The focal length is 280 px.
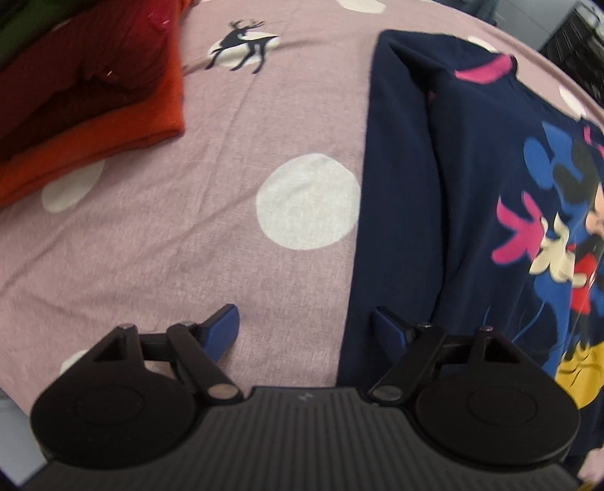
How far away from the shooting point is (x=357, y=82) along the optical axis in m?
0.23

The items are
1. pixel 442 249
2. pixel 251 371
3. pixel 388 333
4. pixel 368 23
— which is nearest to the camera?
pixel 388 333

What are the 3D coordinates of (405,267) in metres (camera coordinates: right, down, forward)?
(0.069, 0.015, 0.185)

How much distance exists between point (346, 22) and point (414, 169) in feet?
0.73

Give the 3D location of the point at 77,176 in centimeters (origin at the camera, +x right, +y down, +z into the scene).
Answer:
(-19.5, -5.9, 17.4)

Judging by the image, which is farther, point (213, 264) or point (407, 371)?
point (213, 264)

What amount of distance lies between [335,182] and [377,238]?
0.164 ft

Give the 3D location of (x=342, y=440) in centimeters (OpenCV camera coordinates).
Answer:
(0.7, 3.9, 4.6)

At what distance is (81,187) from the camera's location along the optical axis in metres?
0.17

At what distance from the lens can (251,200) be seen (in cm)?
18.7

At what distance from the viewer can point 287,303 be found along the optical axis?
17.1cm

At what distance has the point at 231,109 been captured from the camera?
20.8 centimetres

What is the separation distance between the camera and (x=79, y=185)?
173 mm

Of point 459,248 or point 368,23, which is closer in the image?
point 459,248

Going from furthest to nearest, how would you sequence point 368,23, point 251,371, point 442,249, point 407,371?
point 368,23
point 442,249
point 251,371
point 407,371

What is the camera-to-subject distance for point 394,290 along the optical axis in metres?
0.18

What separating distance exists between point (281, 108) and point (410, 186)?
122 millimetres

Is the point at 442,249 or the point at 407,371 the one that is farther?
the point at 442,249

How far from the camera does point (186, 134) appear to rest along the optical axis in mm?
198

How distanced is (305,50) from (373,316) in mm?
256

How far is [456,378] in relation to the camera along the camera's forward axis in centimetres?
6.1

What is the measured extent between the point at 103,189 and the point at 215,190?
96mm

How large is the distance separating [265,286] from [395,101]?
0.624 ft
